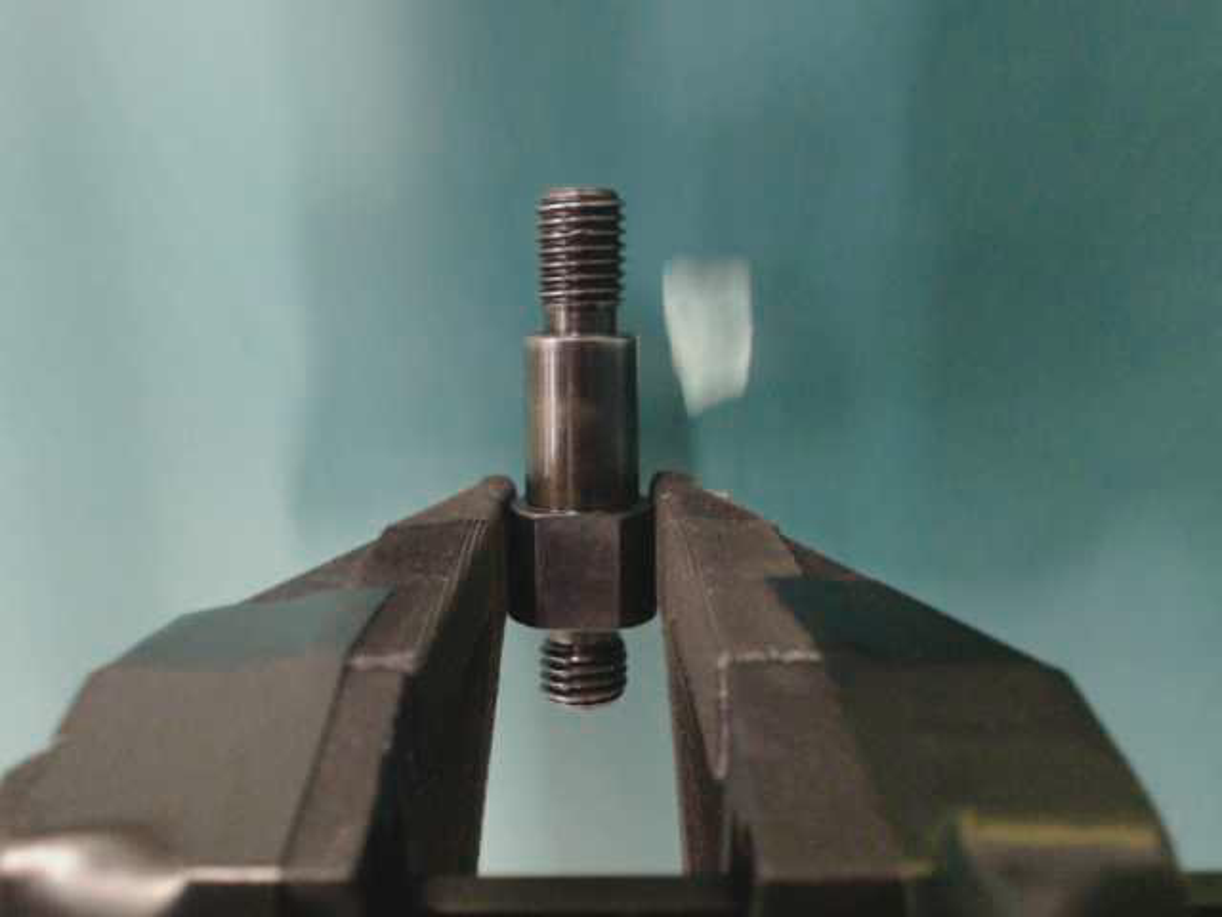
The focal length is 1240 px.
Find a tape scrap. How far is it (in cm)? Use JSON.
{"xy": [709, 329], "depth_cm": 17.9}
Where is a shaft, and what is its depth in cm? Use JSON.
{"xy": [583, 411], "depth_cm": 15.4}
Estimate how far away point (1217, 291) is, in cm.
17.6
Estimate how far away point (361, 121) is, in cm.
17.5
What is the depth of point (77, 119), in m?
0.18
